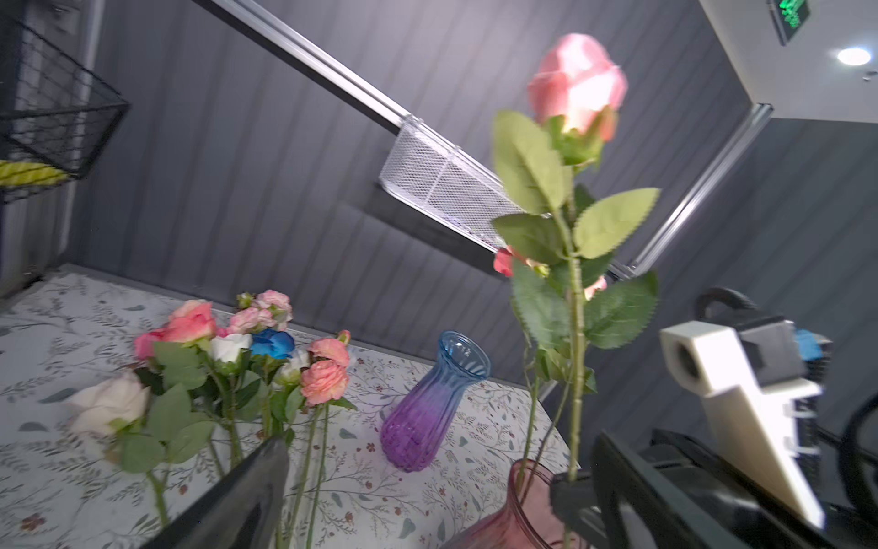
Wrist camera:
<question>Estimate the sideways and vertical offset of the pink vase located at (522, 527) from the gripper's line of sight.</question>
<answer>Right 3.2 in; down 9.7 in</answer>
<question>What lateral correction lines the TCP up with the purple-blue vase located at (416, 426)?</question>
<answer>Left 1.3 in</answer>
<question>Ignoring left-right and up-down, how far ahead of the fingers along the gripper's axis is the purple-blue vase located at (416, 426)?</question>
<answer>11.0 in</answer>
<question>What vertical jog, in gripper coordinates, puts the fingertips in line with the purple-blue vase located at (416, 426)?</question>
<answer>Down 13.3 in</answer>
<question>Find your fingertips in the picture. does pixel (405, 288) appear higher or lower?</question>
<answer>Higher</answer>
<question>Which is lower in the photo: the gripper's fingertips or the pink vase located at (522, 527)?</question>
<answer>The pink vase located at (522, 527)</answer>
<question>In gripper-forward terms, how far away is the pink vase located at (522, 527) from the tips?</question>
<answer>4.0 in</answer>
